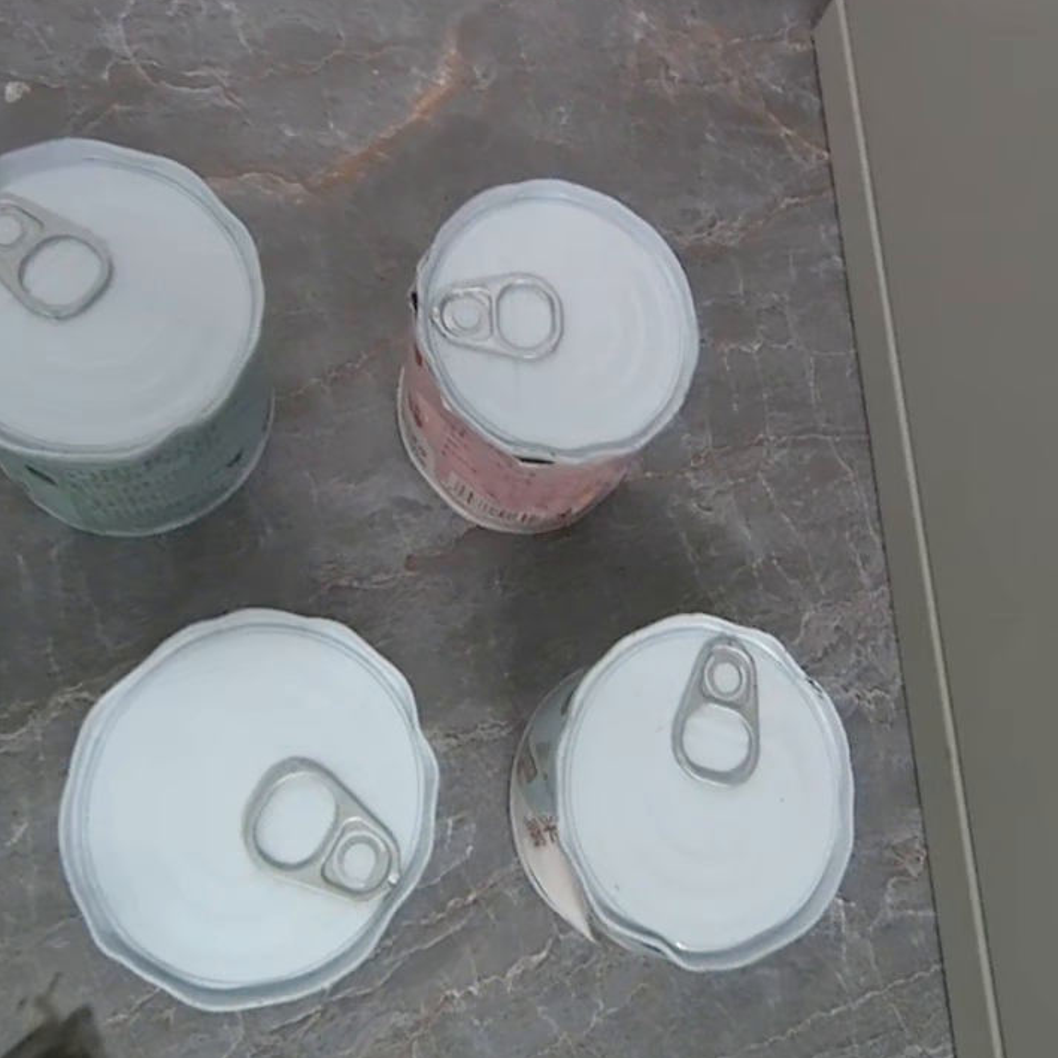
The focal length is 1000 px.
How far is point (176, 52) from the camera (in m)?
0.318
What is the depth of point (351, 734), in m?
0.217
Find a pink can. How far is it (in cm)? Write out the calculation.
Pixel: (554, 315)
Edges: (414, 339), (690, 379)
Span in pixels = sqrt((690 - 414)**2 + (379 - 339)**2) = 279 px
Real span ~ 7.2 cm
Distance = focal length * real span / span in pixels = 1000 * 7.2 / 279 = 25.8 cm
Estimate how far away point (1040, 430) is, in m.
0.267
